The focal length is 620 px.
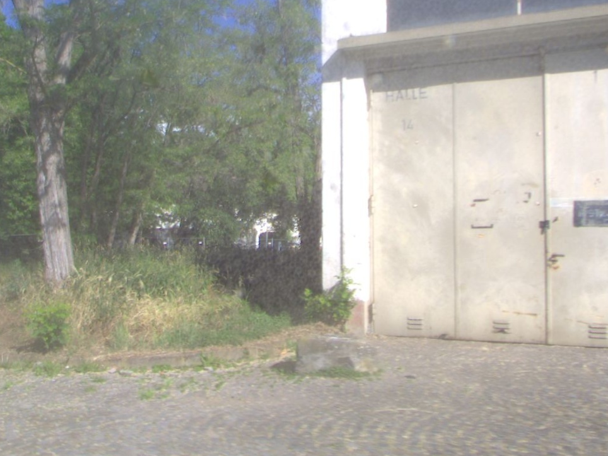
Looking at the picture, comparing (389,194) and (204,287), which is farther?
(204,287)

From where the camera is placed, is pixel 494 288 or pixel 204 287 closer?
pixel 494 288

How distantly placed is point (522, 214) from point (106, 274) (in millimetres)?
5841

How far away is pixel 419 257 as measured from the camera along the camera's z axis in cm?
864

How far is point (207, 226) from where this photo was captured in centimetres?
4126

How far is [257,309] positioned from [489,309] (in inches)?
140

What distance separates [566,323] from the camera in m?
8.12

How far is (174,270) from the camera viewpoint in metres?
10.5

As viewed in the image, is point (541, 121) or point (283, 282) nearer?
point (541, 121)

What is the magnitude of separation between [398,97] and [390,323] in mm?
2977

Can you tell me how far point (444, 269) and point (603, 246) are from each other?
1833 millimetres

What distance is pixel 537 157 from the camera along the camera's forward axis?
27.2ft

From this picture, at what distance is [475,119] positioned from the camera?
27.8ft

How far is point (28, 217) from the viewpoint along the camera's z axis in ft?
88.3

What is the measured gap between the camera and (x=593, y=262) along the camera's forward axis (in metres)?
8.08

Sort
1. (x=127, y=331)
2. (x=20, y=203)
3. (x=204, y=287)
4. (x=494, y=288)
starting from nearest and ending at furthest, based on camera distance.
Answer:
(x=127, y=331)
(x=494, y=288)
(x=204, y=287)
(x=20, y=203)

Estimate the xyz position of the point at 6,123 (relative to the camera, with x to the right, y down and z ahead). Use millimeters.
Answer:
(-11174, -3804, 22036)

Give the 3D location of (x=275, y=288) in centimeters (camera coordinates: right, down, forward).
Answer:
(-58, 112, 1200)

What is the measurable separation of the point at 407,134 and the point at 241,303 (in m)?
3.47

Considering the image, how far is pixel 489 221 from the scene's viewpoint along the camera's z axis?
840 cm

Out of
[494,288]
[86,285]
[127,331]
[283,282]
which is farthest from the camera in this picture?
[283,282]

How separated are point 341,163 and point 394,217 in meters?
1.03

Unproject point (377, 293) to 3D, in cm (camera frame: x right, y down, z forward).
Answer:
(99, 87, 879)
